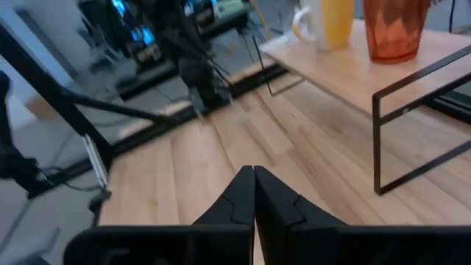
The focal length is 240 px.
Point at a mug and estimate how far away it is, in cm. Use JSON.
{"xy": [327, 15], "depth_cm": 40.0}
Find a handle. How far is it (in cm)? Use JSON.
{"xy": [310, 37], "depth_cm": 43.8}
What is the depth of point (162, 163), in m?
0.631
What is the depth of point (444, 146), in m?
0.385
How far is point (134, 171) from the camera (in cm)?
64.4
